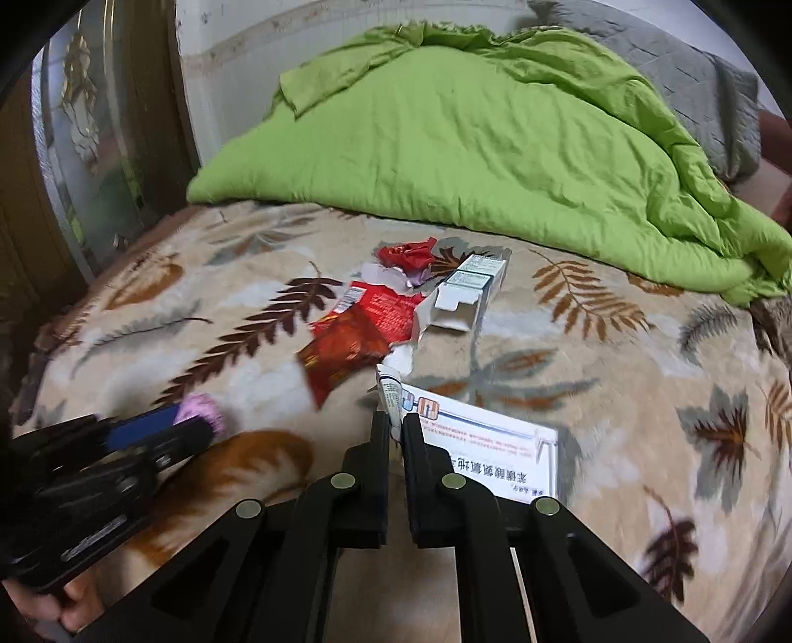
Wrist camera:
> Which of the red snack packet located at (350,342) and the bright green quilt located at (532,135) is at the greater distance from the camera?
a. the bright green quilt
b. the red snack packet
a
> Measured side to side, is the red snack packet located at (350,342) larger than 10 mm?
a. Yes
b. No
a
